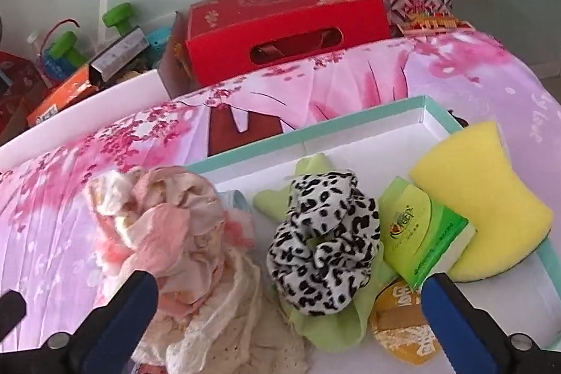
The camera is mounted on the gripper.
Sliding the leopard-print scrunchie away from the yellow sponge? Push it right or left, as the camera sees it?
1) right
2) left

2

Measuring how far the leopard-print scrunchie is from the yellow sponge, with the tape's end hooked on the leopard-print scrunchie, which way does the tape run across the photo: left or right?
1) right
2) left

1

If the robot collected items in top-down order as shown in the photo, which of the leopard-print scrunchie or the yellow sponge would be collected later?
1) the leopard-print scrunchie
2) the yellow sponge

1

